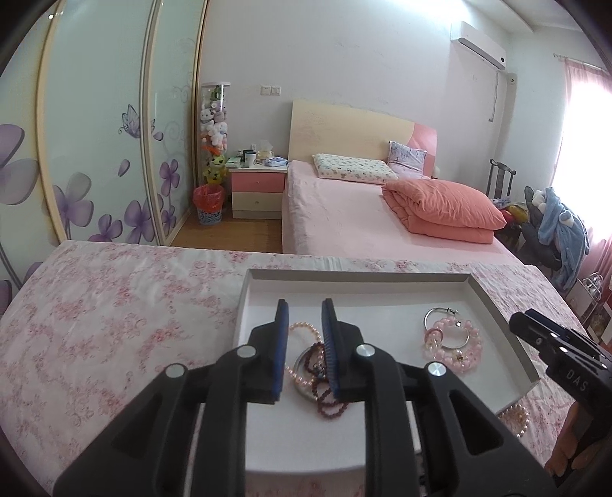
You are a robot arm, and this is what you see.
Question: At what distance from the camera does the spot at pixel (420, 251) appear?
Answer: 99.4 cm from the camera.

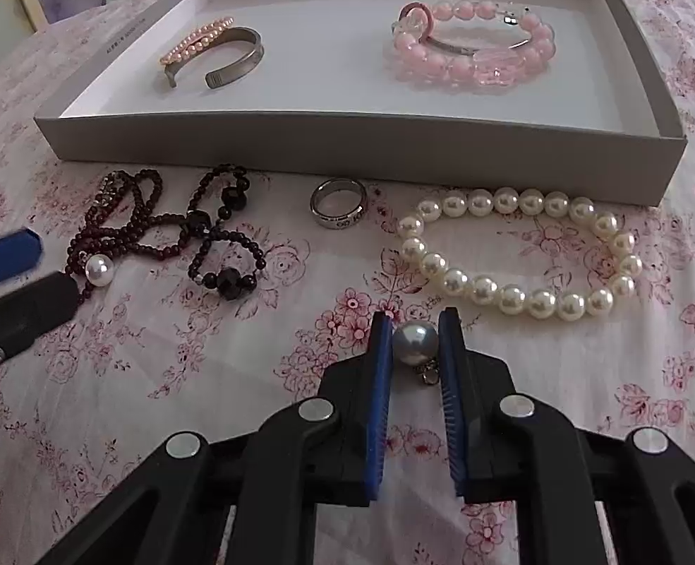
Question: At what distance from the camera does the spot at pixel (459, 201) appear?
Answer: 14.7 cm from the camera.

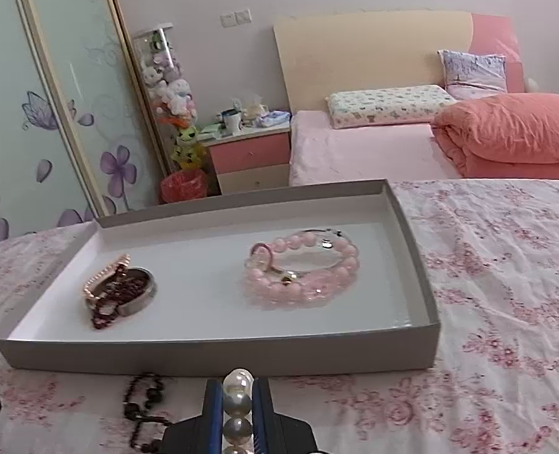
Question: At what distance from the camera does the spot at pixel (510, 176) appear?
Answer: 102.4 cm from the camera.

